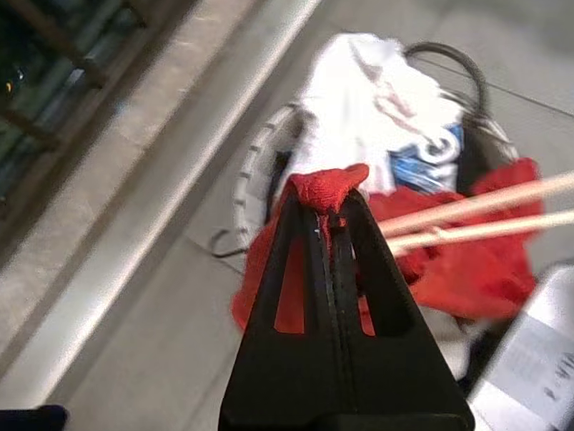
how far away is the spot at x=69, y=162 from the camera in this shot 77 cm.
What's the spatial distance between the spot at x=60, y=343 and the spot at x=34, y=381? 8 cm.
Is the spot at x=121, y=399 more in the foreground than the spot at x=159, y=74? No.
